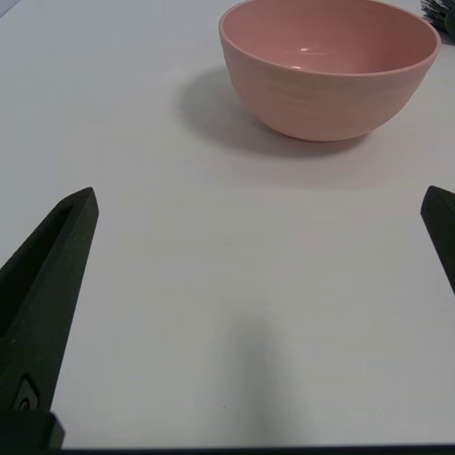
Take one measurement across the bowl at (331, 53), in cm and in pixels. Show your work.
True size: about 12.6 cm
Edges: (226, 67), (429, 67)
Size in pixels = 429 - 226 = 203 px
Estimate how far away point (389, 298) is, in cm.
22.0
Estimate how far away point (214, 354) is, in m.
0.20
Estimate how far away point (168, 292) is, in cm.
22.1
